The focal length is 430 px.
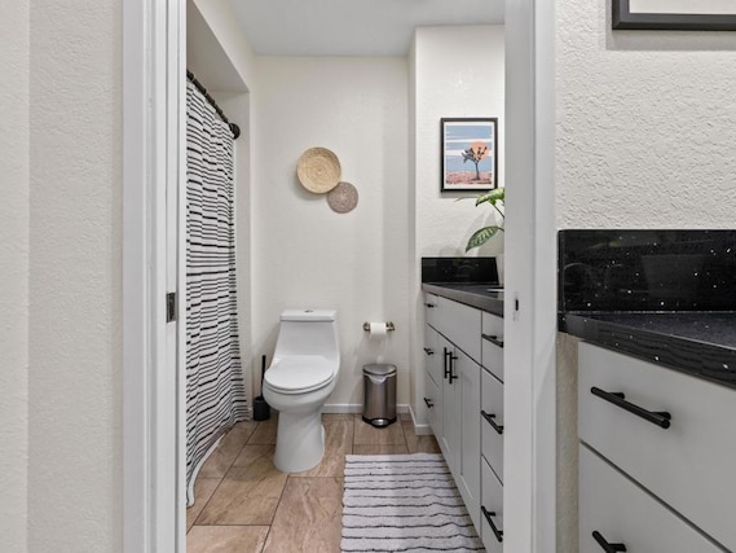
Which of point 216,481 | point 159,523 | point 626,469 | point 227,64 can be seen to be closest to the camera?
point 626,469

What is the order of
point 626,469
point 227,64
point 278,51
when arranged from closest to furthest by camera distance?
point 626,469, point 227,64, point 278,51

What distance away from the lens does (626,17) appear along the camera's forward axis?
2.82ft

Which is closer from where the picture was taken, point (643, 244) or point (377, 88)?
point (643, 244)

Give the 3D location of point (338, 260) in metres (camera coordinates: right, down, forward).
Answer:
(-0.21, -0.11, 2.92)

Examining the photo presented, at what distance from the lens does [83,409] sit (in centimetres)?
85

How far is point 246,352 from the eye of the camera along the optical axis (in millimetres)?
2842

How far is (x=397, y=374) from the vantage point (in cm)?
291

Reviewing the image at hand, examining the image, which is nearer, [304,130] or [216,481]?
[216,481]

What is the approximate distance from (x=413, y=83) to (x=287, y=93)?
870mm

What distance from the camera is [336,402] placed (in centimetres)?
294

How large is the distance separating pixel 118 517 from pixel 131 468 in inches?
4.4

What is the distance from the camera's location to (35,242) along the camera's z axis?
84 cm

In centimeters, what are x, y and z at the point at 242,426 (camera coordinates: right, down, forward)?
(-80, 95, 269)

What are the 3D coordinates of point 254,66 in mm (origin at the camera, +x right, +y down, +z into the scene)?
(-775, -1423, 2875)

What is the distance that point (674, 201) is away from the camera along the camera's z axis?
2.89 ft

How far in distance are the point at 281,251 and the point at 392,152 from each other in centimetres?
103

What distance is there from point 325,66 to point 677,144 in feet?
8.25

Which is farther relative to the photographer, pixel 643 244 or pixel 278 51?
pixel 278 51

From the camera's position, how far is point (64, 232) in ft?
2.77

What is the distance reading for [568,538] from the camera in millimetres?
855

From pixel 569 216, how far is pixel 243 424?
247cm

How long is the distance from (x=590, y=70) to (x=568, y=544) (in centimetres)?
95
